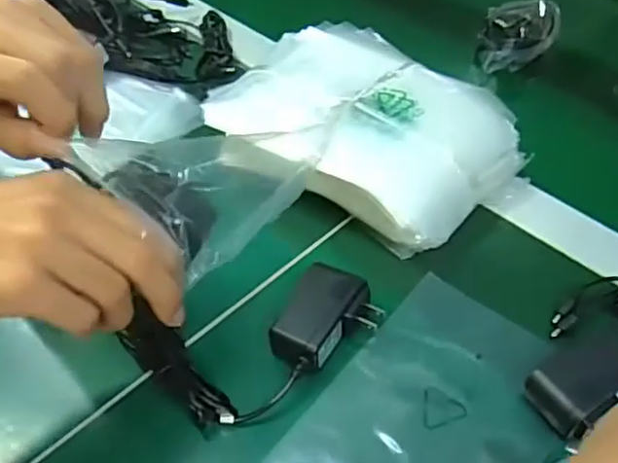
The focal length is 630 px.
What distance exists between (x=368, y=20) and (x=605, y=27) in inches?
19.24

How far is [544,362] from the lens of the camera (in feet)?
1.335

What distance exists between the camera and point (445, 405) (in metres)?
0.393

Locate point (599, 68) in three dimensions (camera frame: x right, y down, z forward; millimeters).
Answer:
(457, -256, 968)

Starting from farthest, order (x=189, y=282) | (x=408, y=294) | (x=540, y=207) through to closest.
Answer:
1. (x=540, y=207)
2. (x=408, y=294)
3. (x=189, y=282)

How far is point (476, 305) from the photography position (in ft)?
1.468

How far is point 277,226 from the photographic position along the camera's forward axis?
0.507 meters

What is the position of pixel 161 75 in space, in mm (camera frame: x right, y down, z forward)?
(-142, -150, 620)

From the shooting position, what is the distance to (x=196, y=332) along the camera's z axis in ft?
1.437

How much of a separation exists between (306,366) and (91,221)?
162 millimetres

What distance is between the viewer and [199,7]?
0.703 meters

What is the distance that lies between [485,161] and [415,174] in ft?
0.198

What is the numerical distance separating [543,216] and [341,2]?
35.86 inches

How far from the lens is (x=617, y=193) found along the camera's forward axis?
3.237 ft

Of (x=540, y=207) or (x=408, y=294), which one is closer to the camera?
(x=408, y=294)

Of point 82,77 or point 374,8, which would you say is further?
point 374,8

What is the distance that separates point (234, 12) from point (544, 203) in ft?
3.276

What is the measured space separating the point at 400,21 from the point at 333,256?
911 millimetres

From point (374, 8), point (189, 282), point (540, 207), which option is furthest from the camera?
point (374, 8)

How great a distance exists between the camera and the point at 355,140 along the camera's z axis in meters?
0.489

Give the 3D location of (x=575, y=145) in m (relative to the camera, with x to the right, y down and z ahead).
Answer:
(0.450, -0.145, 1.036)

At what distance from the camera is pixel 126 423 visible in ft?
1.263

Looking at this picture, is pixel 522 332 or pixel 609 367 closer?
pixel 609 367
